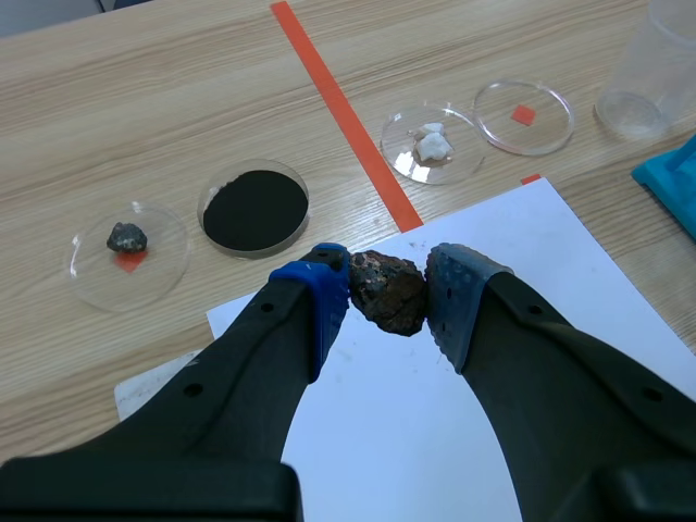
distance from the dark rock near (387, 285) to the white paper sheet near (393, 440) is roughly 16.7 cm
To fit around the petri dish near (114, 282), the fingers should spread 9.3 cm.
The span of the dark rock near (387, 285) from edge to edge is 2.6 cm.
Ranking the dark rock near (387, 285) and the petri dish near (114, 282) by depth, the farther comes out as the petri dish.
